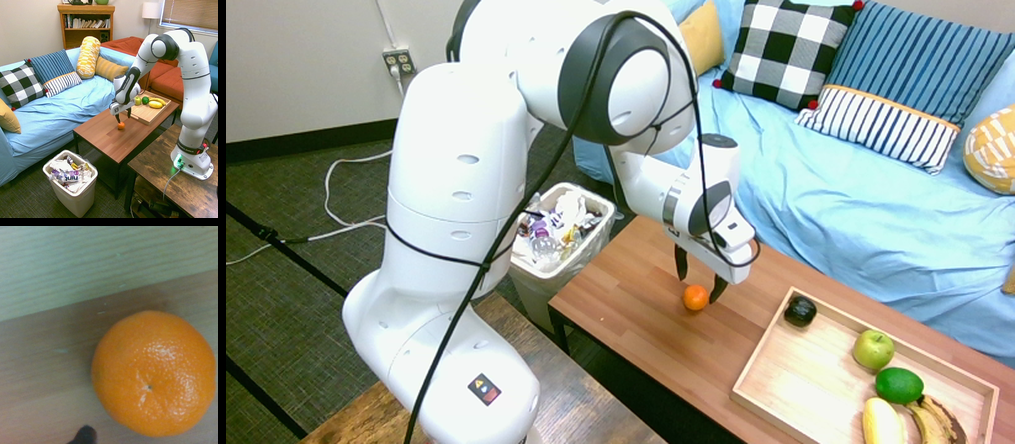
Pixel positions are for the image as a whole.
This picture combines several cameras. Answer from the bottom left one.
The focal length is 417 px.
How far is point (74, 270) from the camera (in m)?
0.190
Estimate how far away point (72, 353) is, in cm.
19.2
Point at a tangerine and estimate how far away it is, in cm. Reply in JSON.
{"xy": [154, 374], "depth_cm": 15.6}
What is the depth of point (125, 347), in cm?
16.1
